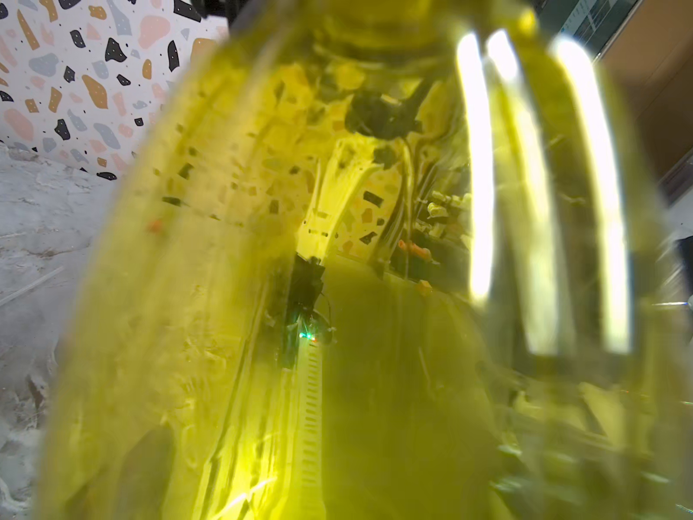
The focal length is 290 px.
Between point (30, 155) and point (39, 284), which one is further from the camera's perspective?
point (30, 155)

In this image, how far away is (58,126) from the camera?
1.976 ft

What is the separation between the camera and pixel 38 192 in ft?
1.656

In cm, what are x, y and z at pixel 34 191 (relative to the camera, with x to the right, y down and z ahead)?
(-59.8, -12.4, 50.0)

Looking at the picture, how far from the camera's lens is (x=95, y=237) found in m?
0.483

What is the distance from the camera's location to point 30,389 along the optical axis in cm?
28.5

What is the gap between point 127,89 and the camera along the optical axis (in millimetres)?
586

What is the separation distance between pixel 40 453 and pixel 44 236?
348 mm

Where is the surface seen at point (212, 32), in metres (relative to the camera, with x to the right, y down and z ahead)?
(-0.266, -0.416, 0.560)

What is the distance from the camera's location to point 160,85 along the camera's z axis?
0.591 metres

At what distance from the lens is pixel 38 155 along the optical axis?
0.579 m

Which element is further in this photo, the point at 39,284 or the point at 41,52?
the point at 41,52

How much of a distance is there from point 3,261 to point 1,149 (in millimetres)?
357

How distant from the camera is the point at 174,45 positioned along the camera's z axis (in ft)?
1.848

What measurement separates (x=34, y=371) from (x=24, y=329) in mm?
65

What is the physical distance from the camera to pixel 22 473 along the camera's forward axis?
0.237 meters

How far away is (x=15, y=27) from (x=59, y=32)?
79mm

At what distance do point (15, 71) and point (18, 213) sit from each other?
32.3 centimetres

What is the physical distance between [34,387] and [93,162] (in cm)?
57.0

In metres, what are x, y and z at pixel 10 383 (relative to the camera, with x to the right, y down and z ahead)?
(-0.375, 0.128, 0.281)
